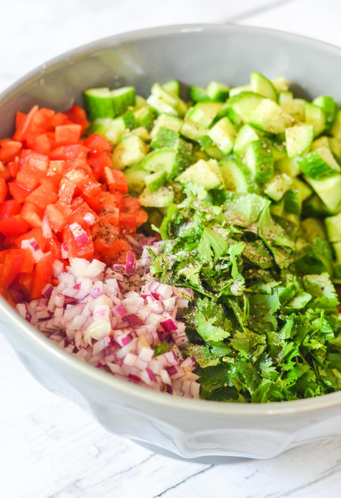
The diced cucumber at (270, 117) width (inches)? 0.7 inches.
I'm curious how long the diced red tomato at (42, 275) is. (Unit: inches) 0.9 inches.
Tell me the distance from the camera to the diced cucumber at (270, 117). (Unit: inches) 15.9 inches.
